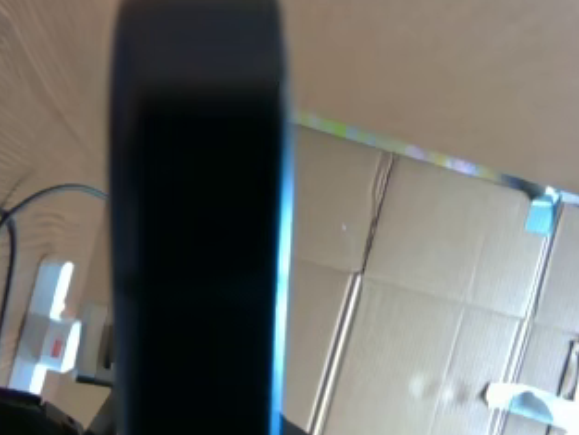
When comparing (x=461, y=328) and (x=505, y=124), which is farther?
(x=461, y=328)

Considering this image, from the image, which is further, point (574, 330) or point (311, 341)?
point (574, 330)

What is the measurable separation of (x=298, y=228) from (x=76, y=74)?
567mm

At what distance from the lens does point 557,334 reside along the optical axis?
3.640 feet

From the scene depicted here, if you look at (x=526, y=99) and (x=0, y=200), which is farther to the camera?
(x=526, y=99)

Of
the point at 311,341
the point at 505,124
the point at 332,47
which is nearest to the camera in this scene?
the point at 332,47

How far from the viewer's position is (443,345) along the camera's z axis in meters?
1.07

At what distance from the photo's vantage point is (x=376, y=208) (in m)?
1.06

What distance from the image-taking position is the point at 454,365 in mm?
1078

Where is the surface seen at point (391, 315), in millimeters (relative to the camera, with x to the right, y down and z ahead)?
(170, 169, 1060)

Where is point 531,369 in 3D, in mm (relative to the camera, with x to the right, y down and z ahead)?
(415, 265, 1101)

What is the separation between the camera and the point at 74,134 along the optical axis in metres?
0.58

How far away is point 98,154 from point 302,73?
0.28 metres

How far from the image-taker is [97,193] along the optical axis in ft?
2.68

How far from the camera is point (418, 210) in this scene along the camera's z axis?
1.07m

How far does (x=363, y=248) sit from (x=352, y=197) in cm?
9.0

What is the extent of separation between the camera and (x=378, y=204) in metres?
1.06

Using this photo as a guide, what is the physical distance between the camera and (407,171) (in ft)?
3.50

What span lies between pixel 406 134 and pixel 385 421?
0.49m

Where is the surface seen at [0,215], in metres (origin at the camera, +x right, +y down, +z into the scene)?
(-0.204, -0.002, 0.401)

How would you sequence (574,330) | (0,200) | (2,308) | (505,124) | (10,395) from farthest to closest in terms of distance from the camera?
1. (574,330)
2. (505,124)
3. (2,308)
4. (0,200)
5. (10,395)

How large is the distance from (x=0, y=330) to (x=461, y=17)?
18.72 inches

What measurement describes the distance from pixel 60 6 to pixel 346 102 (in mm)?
471
